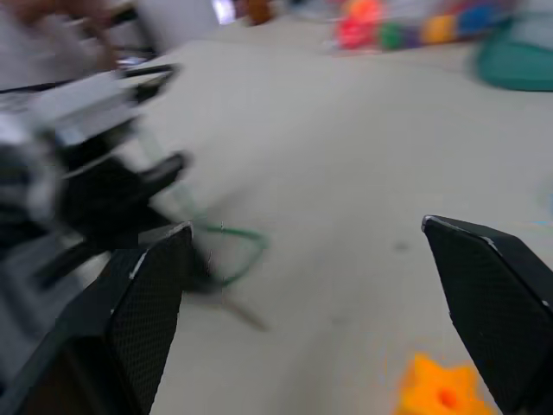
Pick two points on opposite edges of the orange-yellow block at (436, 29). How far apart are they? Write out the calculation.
Real size ≈ 3.6 cm
Edge pixels: (422, 30), (455, 28)
Apparent size = √((455 - 422)² + (30 - 28)²) = 33 px
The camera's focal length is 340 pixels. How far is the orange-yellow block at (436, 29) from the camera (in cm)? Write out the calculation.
Distance = focal length × real size / apparent size = 340 × 3.6 / 33 = 37.1 cm
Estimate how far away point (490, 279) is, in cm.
7.0
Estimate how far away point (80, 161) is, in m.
0.180
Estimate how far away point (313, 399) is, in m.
0.149
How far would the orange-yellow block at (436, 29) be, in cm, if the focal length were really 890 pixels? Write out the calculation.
Distance = focal length × real size / apparent size = 890 × 3.6 / 33 = 97.1 cm
